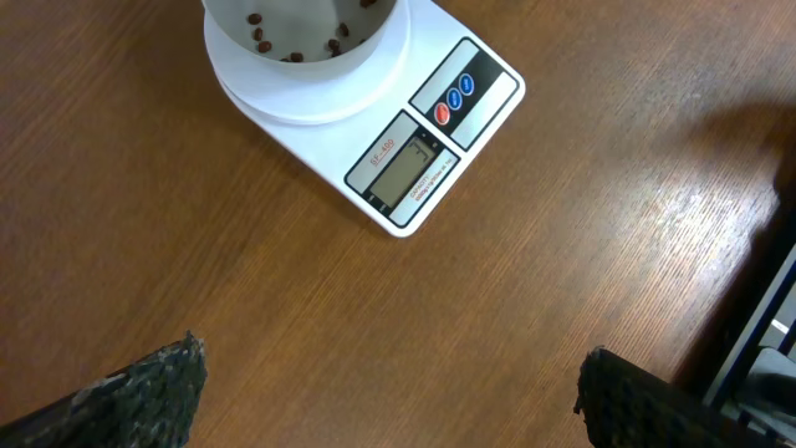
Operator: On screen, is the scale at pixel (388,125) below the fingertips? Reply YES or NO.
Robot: NO
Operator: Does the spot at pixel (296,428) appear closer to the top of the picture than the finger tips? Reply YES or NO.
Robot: NO
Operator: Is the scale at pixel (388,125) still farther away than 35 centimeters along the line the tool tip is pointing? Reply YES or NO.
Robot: NO
